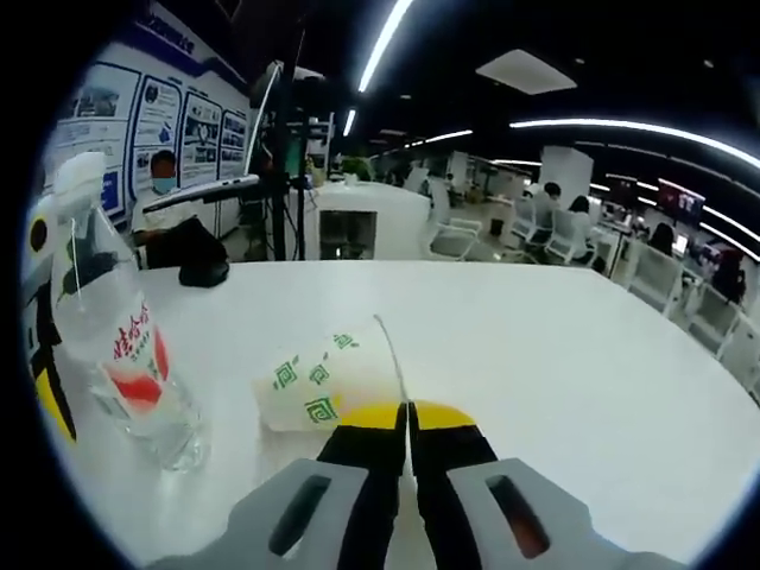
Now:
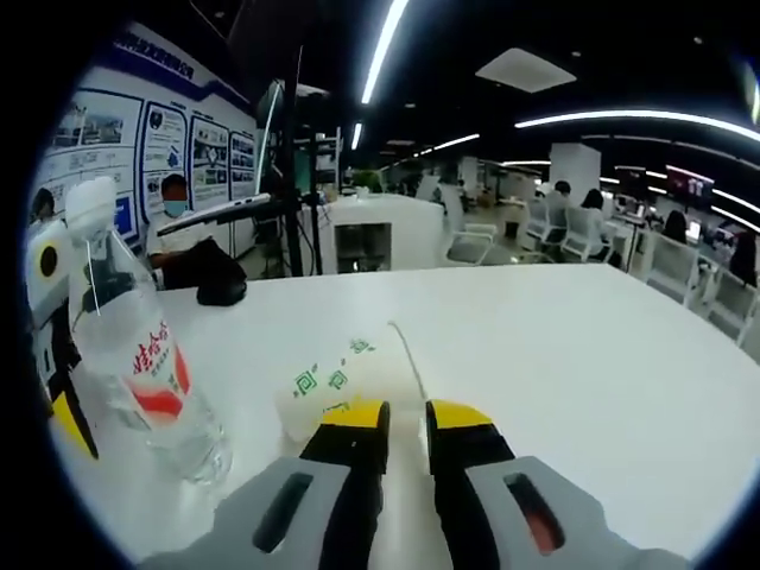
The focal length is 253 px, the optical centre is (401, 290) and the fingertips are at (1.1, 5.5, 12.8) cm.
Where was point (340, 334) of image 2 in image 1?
[320, 324]
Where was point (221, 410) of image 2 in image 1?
[199, 397]
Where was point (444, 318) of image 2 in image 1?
[424, 314]
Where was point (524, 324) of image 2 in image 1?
[503, 325]
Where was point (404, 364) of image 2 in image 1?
[387, 362]
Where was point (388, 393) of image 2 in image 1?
[370, 391]
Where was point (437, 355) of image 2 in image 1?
[417, 351]
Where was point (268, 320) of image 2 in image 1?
[249, 304]
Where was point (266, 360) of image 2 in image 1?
[245, 346]
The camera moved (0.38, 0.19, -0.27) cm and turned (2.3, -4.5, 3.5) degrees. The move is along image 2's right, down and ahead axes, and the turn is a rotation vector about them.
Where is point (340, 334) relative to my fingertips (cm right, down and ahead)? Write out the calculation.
Match in image 1: (320, 324)
Lens distortion: small
Corrected for the turn = (320, 324) rotated by (-2.3, 4.5, -3.5) degrees = (343, 338)
Shift in y = 338 − 334 = 4 px, too small to triangulate
Depth ≈ 26.8 cm
Right of the camera ≈ -6.7 cm
Down from the camera ≈ 4.8 cm
Offset = (right, down, depth) − fingertips = (-6.7, 4.8, 26.8) − (1.1, 5.5, 12.8) = (-7.8, -0.7, 14.0) cm
Would the fingertips close on that exact spot? no
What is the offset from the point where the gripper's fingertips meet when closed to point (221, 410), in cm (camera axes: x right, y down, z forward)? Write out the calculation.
Match in image 1: (199, 397)
Lens distortion: too large to triangulate
Depth ≈ 15.1 cm
Right of the camera ≈ -14.9 cm
Down from the camera ≈ 9.9 cm
Offset = (right, down, depth) − fingertips = (-14.9, 9.9, 15.1) − (1.1, 5.5, 12.8) = (-16.0, 4.4, 2.3) cm
Would the fingertips close on that exact spot? no
